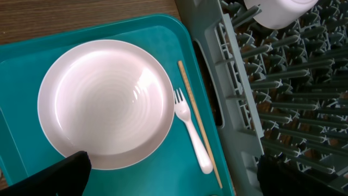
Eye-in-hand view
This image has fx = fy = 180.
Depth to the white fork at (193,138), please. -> Around 29.7 centimeters
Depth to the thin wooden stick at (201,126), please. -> Around 30.3 centimeters
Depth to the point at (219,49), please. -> Around 24.7 centimeters
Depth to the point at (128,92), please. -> Around 27.3 centimeters
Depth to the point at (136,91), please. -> Around 27.5 centimeters
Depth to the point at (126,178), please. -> Around 27.9 centimeters
